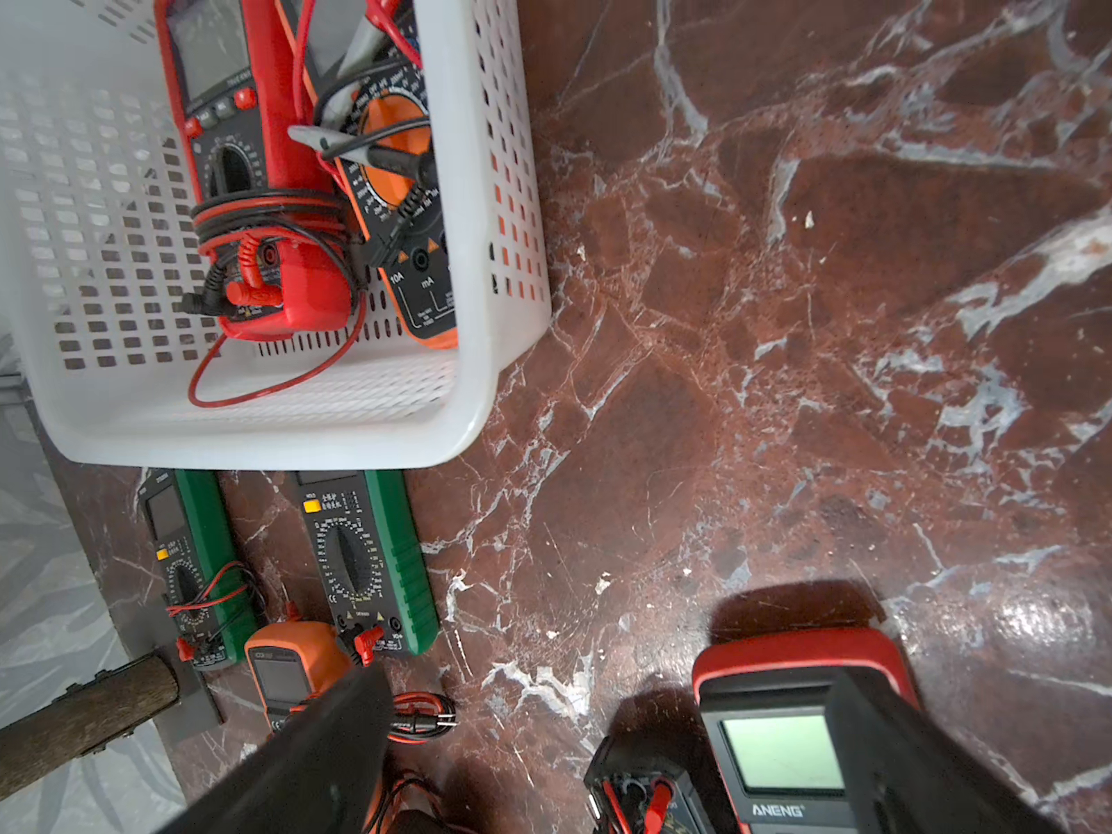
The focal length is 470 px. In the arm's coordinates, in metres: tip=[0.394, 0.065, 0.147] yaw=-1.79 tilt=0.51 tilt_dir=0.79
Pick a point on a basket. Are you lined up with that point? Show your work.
Basket: at (67, 149)
Spot straight below the gripper: (736, 480)
Error right in the picture ≈ -0.400 m
Error up in the picture ≈ 0.161 m
Picture right, in the arm's axes = (cos(yaw), sin(yaw)) = (cos(-1.79), sin(-1.79)) = (-0.217, -0.976)
Picture up, in the arm's axes = (-sin(yaw), cos(yaw)) = (0.976, -0.217)
Move = error right · picture right + error up · picture up = -0.400 · (-0.217, -0.976) + 0.161 · (0.976, -0.217) = (0.244, 0.355) m
New position = tip + move = (0.394, 0.065) + (0.244, 0.355) = (0.638, 0.420) m
Length of the move = √(0.244² + 0.355²) = 0.431 m
Lined up (within 0.02 m)? 0.431 ≥ 0.02, so no
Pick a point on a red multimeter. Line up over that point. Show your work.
Red multimeter: at (762, 679)
Spot straight below the gripper: (736, 480)
Error right in the picture ≈ 0.020 m
Error up in the picture ≈ -0.071 m
Picture right, in the arm's axes = (cos(yaw), sin(yaw)) = (cos(-1.79), sin(-1.79)) = (-0.217, -0.976)
Picture up, in the arm's axes = (-sin(yaw), cos(yaw)) = (0.976, -0.217)
Move = error right · picture right + error up · picture up = 0.020 · (-0.217, -0.976) + (-0.071) · (0.976, -0.217) = (-0.074, -0.004) m
New position = tip + move = (0.394, 0.065) + (-0.074, -0.004) = (0.320, 0.061) m
Length of the move = √((-0.074)² + (-0.004)²) = 0.074 m
Lined up already (within 0.02 m)? 0.074 ≥ 0.02, so no
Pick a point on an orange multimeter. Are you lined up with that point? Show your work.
Orange multimeter: at (298, 661)
Spot straight below the gripper: (736, 480)
Error right in the picture ≈ -0.287 m
Error up in the picture ≈ -0.156 m
Picture right, in the arm's axes = (cos(yaw), sin(yaw)) = (cos(-1.79), sin(-1.79)) = (-0.217, -0.976)
Picture up, in the arm's axes = (-sin(yaw), cos(yaw)) = (0.976, -0.217)
Move = error right · picture right + error up · picture up = -0.287 · (-0.217, -0.976) + (-0.156) · (0.976, -0.217) = (-0.090, 0.314) m
New position = tip + move = (0.394, 0.065) + (-0.090, 0.314) = (0.304, 0.379) m
Length of the move = √((-0.090)² + 0.314²) = 0.327 m
Lined up (within 0.02 m)? 0.327 ≥ 0.02, so no
